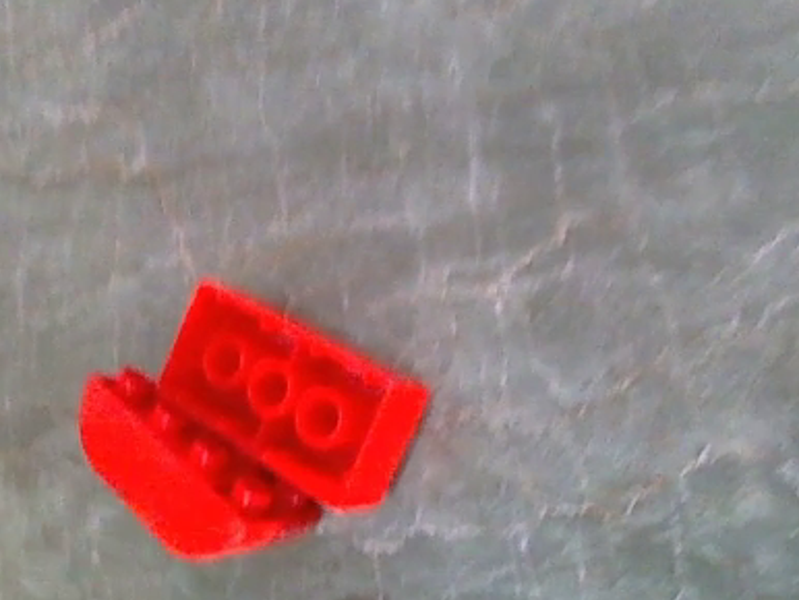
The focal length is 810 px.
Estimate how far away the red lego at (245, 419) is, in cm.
18.8
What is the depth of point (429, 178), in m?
0.205
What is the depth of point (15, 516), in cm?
26.2
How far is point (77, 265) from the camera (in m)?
0.262
